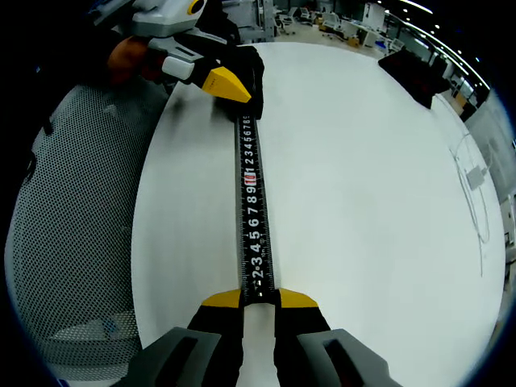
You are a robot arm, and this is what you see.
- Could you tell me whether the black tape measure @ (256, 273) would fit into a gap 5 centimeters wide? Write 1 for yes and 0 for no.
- 1
